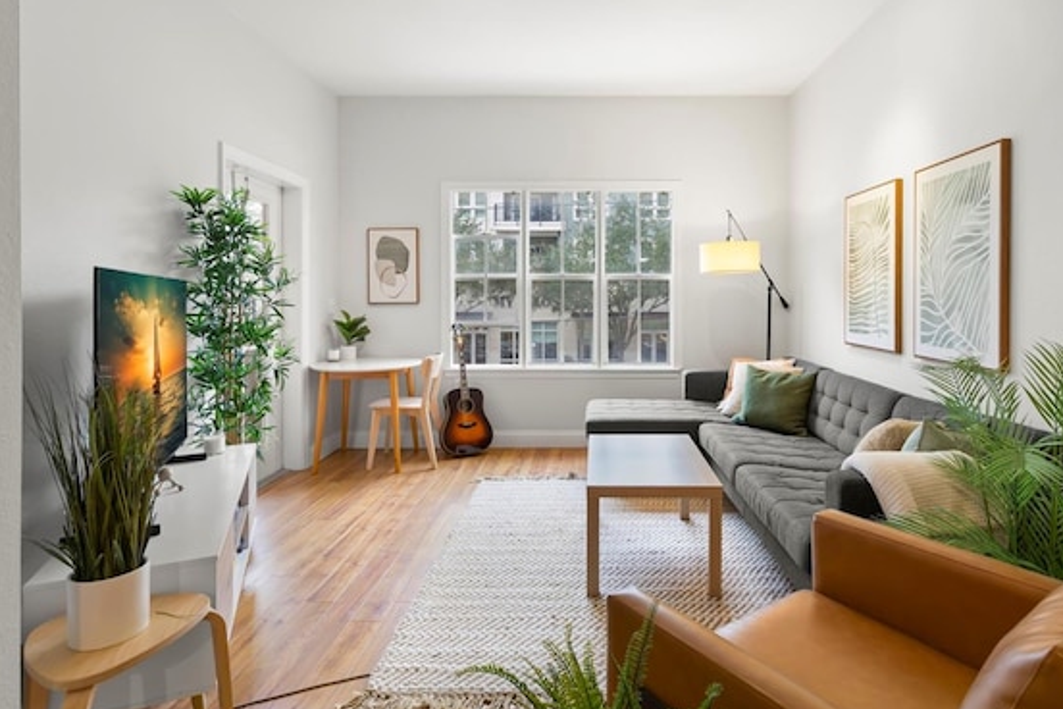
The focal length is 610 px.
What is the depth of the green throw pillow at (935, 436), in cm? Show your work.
Opposite edges: (903, 444), (969, 446)
True span ~ 23.0 cm
Apparent span = sqrt((969 - 903)**2 + (446 - 444)**2) = 66 px
Distance from the camera = focal length * true span / apparent span = 610 * 23.0 / 66 = 212.6 cm
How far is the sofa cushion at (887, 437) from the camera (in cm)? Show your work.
Opposite edges: (853, 450), (921, 421)
True span ~ 28.6 cm
Apparent span = sqrt((921 - 853)**2 + (450 - 421)**2) = 74 px
Distance from the camera = focal length * true span / apparent span = 610 * 28.6 / 74 = 235.8 cm
